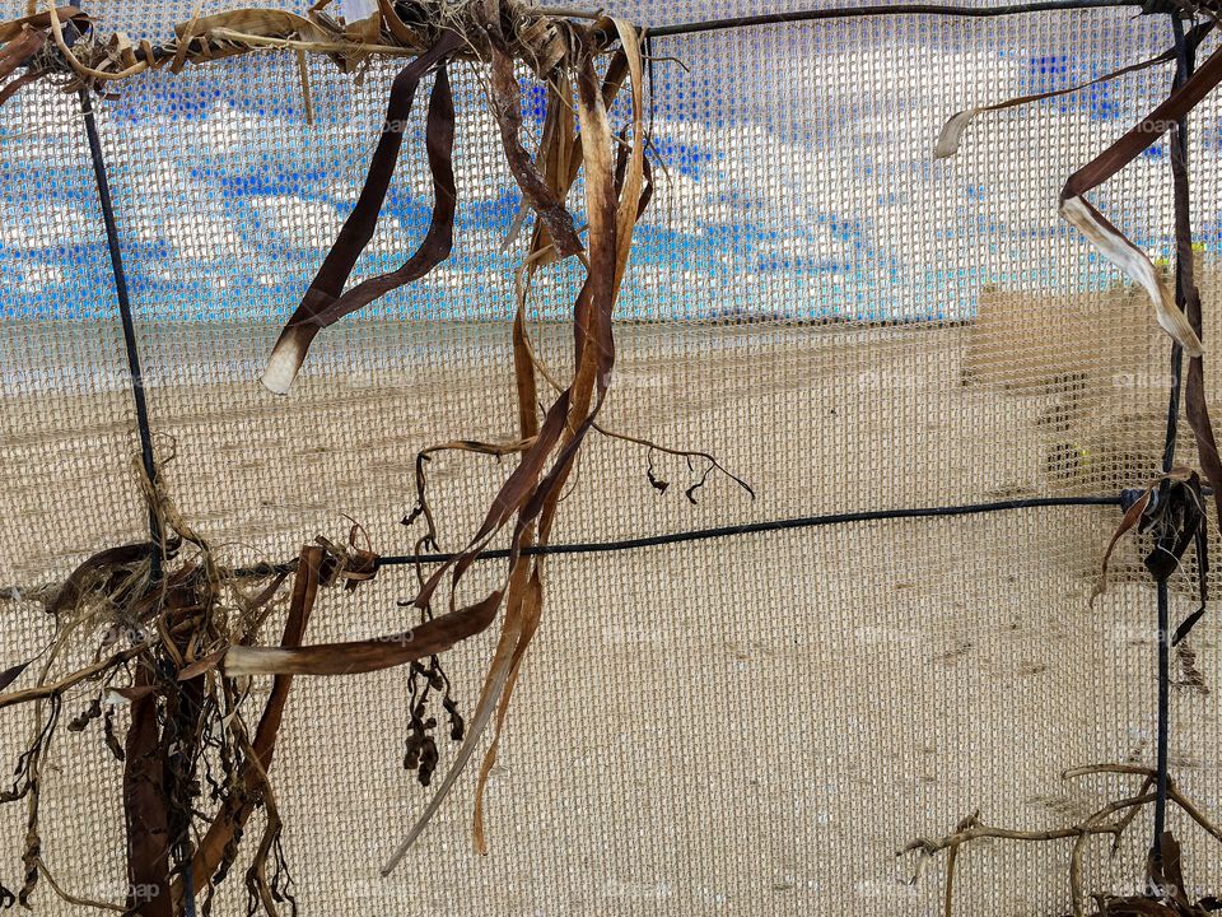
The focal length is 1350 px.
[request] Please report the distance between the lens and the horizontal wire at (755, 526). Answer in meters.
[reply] 0.434 m
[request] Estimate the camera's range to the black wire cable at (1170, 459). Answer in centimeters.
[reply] 42.7 cm
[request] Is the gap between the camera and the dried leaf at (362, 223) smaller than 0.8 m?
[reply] Yes
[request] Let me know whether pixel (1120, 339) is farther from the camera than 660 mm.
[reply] No
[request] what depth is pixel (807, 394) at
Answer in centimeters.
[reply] 43.1 cm
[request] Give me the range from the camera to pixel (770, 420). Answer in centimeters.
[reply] 43.3 cm
